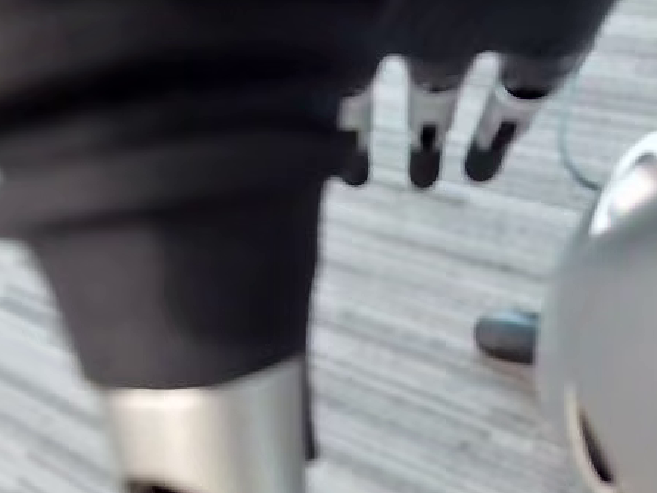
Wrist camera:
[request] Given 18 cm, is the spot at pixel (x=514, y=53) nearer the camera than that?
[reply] yes
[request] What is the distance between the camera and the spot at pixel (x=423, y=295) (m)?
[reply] roughly 0.629 m
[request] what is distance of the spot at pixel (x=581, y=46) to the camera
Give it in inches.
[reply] roughly 3.2 in
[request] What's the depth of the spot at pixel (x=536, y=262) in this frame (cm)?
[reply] roughly 58.5 cm
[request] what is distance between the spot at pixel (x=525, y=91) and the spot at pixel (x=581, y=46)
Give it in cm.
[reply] roughly 2.4 cm
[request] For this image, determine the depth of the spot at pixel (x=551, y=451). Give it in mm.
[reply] roughly 528 mm
